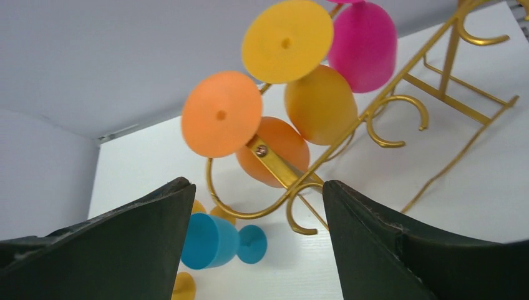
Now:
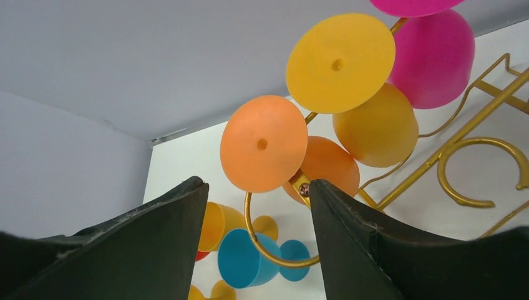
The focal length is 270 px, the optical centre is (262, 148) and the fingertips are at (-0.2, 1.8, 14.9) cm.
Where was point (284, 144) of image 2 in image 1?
[241, 113]
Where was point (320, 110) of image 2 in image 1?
[273, 81]
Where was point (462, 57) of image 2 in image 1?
[388, 45]
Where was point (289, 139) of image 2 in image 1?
[246, 109]
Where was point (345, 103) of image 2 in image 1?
[294, 74]
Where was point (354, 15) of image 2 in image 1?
[298, 1]
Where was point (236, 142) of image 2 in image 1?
[197, 115]
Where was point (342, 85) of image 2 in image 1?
[291, 60]
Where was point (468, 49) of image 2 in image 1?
[392, 39]
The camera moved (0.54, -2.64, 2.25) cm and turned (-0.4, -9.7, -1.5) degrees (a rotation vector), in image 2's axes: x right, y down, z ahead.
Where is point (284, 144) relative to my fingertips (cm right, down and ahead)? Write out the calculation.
Match in image 1: (241, 113)
Lens distortion: small
Corrected for the turn = (241, 113) rotated by (0.4, 9.7, 1.5) degrees = (288, 111)
Disparity in y = 111 - 144 = -33 px
Pixels from centre = 111 - 148 = -37 px
Depth = (focal length · move down - pixels from centre · move ahead) / disparity = (270 · (-2.64) - (-37) · 2.25) / (-33) = (-712.8 - (-83.25)) / (-33) = -629.55 / (-33) = 19.1 cm
Right of the camera = (x - centre x) · depth / focal length = (284 - 262) · 19.1 / 270 = 1.6 cm
Down from the camera = (y - centre y) · depth / focal length = (144 - 148) · 19.1 / 270 = -0.3 cm
From the fingertips = (right, down, depth) - fingertips = (1.6, -0.3, 19.1) - (-0.2, 1.8, 14.9) = (1.8, -2.1, 4.2) cm
Is that point where the fingertips would close? no
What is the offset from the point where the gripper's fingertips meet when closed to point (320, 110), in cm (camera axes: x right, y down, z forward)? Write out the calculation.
Match in image 1: (273, 81)
Lens distortion: small
Corrected for the turn = (273, 81) rotated by (0.4, 9.7, 1.5) degrees = (321, 78)
Disparity in y = 78 - 110 = -32 px
Pixels from centre = 78 - 148 = -70 px
Depth = (focal length · move down - pixels from centre · move ahead) / disparity = (270 · (-2.64) - (-70) · 2.25) / (-32) = (-712.8 - (-157.5)) / (-32) = -555.3 / (-32) = 17.4 cm
Right of the camera = (x - centre x) · depth / focal length = (320 - 262) · 17.4 / 270 = 3.7 cm
Down from the camera = (y - centre y) · depth / focal length = (110 - 148) · 17.4 / 270 = -2.4 cm
From the fingertips = (right, down, depth) - fingertips = (3.7, -2.4, 17.4) - (-0.2, 1.8, 14.9) = (3.9, -4.2, 2.5) cm
Is that point where the fingertips would close? no
